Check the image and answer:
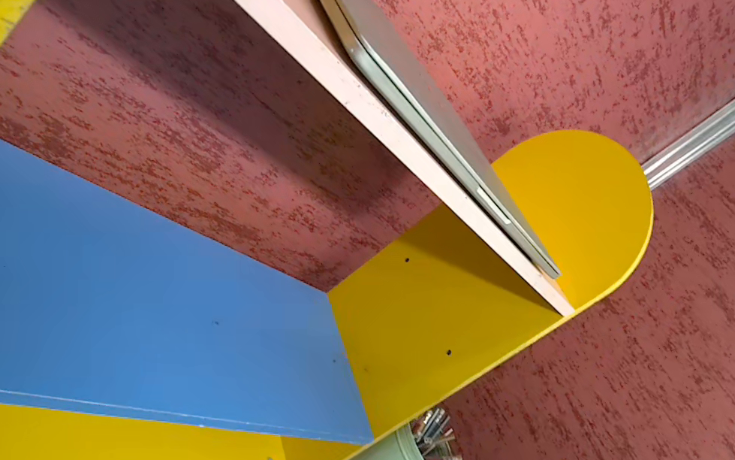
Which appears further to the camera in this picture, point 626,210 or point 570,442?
point 570,442

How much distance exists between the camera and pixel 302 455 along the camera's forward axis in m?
0.64

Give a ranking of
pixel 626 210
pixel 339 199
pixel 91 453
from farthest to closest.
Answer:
pixel 339 199
pixel 626 210
pixel 91 453

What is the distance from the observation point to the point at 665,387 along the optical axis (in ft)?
2.64

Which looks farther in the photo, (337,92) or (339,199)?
(339,199)

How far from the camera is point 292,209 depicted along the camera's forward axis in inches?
26.32

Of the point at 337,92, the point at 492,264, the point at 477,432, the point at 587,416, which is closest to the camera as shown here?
the point at 337,92

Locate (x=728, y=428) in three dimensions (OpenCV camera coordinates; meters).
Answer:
(0.541, 0.278, 0.740)

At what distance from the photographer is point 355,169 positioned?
65.4 centimetres

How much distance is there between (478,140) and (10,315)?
1.817ft

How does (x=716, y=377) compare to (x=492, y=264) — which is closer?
(x=492, y=264)

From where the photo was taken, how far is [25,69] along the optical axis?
0.43 m

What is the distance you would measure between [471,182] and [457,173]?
0.01 metres

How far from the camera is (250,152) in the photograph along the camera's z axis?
1.899 ft

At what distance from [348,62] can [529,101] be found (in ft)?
1.66

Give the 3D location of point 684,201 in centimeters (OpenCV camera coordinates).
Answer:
(55.6, -4.5, 88.2)

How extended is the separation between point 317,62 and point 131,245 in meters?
0.31

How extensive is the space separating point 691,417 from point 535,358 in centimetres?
25.4

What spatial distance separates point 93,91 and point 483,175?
0.36 m

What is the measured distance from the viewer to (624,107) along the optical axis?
29.79 inches

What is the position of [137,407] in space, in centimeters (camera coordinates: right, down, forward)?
(-16.2, 11.7, 35.6)

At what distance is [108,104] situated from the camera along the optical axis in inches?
18.98

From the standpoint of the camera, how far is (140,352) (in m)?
0.39
